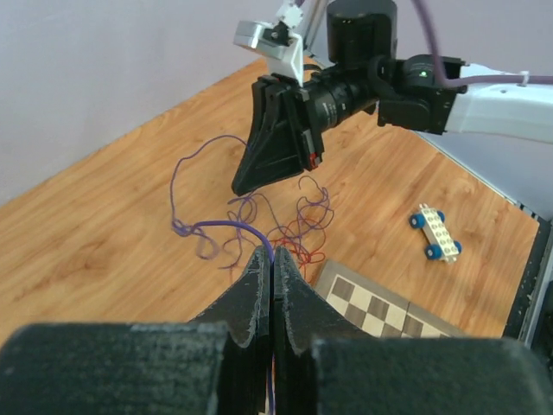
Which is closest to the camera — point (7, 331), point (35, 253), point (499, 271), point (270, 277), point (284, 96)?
point (270, 277)

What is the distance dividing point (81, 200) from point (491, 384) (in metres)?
0.612

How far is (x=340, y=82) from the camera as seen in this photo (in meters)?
0.402

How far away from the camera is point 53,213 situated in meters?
0.535

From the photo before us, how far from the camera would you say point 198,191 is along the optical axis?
618mm

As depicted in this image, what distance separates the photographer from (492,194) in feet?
2.654

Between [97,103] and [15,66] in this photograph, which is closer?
[15,66]

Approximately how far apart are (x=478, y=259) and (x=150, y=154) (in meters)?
0.624

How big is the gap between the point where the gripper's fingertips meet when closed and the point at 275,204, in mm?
495

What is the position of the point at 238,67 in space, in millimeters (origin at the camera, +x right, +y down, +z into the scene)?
(-83, -300, 805)

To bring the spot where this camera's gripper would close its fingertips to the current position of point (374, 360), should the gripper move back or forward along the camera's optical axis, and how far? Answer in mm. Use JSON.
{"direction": "back", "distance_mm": 117}

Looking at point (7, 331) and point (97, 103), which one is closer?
point (7, 331)

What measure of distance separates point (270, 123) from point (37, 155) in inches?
13.94

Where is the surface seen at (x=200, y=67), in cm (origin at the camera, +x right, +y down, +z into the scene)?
(-14.1, -26.0, 69.6)

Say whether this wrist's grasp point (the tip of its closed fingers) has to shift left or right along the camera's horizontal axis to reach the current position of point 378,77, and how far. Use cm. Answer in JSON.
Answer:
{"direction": "right", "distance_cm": 10.7}

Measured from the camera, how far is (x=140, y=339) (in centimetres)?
3.4

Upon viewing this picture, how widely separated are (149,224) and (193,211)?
7.0cm

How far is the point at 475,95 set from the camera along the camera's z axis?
14.61 inches

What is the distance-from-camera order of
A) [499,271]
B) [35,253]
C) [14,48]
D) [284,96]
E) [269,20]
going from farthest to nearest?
[269,20] → [499,271] → [35,253] → [14,48] → [284,96]

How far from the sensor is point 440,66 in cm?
38.3

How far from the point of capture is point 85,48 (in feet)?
1.543

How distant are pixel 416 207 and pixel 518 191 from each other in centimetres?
32.9

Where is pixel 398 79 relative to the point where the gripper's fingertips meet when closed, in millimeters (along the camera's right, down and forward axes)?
(130, -153, 244)

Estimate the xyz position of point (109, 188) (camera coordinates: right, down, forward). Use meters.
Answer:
(-0.260, -0.029, 0.579)

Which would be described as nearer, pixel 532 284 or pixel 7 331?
pixel 7 331

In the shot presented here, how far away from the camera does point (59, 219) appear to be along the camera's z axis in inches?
20.94

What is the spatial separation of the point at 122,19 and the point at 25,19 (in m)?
0.125
